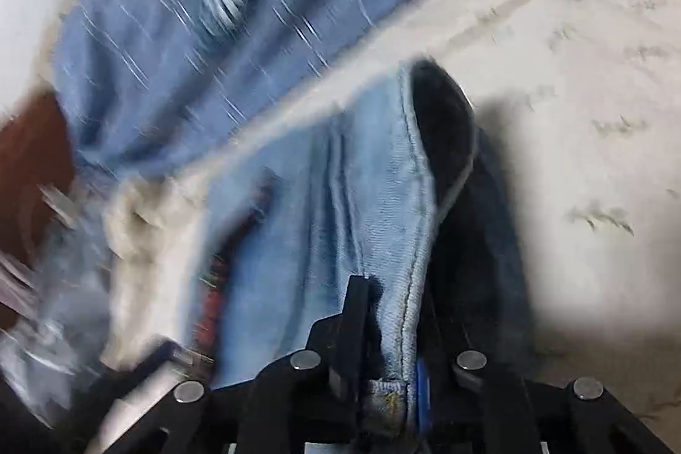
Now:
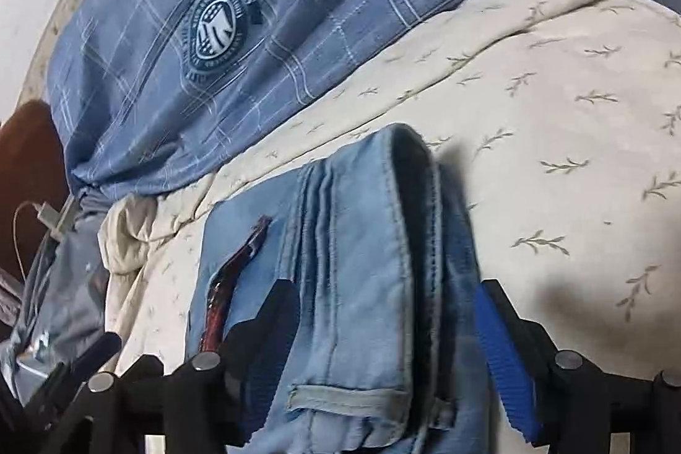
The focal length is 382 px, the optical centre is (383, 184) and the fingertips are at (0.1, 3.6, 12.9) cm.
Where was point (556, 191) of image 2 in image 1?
[611, 157]
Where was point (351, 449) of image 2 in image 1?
out of view
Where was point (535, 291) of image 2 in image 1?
[593, 275]
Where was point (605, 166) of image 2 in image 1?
[665, 129]
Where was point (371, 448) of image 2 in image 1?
out of view
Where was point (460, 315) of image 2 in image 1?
[502, 305]
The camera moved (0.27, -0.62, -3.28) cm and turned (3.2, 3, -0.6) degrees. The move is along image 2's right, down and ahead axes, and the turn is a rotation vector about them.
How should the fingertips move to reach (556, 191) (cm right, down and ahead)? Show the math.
Same point in image 1: (611, 157)
Lens distortion: too large to triangulate
Depth by eye ≈ 18.1 cm
Right of the camera ≈ 8.8 cm
Down from the camera ≈ 0.3 cm
From the fingertips = (right, down, depth) − fingertips = (8.8, 0.3, 18.1) − (0.1, 3.6, 12.9) = (8.7, -3.3, 5.2) cm
Would closing now pinch that exact spot? no
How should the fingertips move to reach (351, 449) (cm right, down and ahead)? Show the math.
Same point in image 1: out of view, so can't triangulate
Depth by eye ≈ 12.1 cm
Right of the camera ≈ -1.2 cm
Down from the camera ≈ 10.2 cm
From the fingertips = (right, down, depth) − fingertips = (-1.2, 10.2, 12.1) − (0.1, 3.6, 12.9) = (-1.3, 6.6, -0.8) cm
Would closing now pinch that exact spot? no
